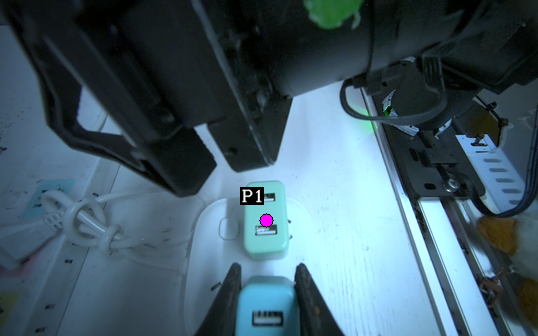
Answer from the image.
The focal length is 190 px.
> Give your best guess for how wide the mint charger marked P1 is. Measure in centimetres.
2.6 cm
